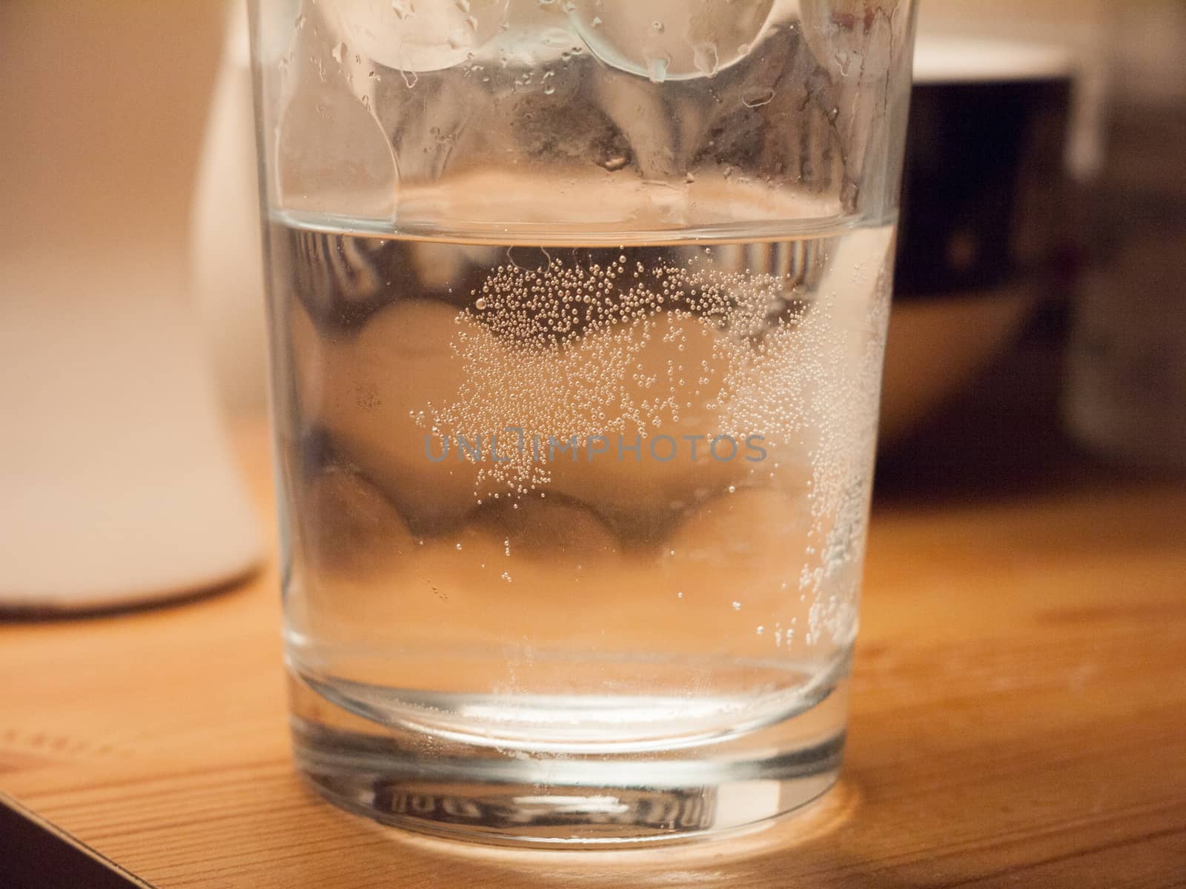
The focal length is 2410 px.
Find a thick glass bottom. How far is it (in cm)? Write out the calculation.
Position in the image: (566, 776)
Edges: (300, 766), (836, 776)
Span in pixels = sqrt((836 - 300)^2 + (776 - 766)^2) = 536 px
Physical span: about 5.9 cm
Depth = focal length * physical span / span in pixels = 2410 * 5.9 / 536 = 26.5 cm
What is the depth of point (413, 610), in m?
0.262
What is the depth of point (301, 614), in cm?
27.7
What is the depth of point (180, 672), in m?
0.330
